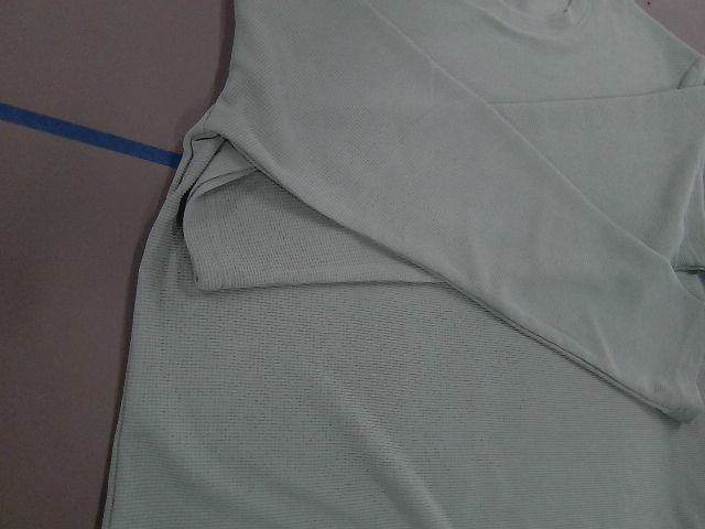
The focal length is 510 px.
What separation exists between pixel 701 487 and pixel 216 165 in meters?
0.486

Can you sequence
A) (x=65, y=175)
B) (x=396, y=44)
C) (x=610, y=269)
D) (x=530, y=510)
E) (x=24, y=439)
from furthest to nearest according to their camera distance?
(x=610, y=269), (x=396, y=44), (x=530, y=510), (x=65, y=175), (x=24, y=439)

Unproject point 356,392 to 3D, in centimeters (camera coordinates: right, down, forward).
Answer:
(0.2, 8.3, 34.1)

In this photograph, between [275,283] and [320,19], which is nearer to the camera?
[275,283]

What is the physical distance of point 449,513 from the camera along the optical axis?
351mm

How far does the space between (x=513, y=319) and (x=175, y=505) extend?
0.876ft

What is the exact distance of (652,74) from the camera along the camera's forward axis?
529 millimetres

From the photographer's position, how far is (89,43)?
0.317 metres

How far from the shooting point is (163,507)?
11.26 inches

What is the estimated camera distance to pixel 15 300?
27.8 centimetres

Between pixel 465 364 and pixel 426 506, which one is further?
pixel 465 364

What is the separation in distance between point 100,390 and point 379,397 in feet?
0.560

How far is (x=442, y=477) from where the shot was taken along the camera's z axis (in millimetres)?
353

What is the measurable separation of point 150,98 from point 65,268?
118 millimetres

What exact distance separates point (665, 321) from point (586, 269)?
0.103 meters

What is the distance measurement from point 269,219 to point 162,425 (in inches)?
5.54

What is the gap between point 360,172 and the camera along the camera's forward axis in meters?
0.371

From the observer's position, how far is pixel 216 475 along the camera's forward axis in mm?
299

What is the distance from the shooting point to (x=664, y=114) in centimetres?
52.2

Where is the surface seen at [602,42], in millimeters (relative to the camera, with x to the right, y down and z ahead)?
(247, -223, 506)

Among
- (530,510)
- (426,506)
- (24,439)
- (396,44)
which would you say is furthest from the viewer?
(396,44)

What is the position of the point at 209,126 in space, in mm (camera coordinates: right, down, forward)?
(-93, -92, 334)
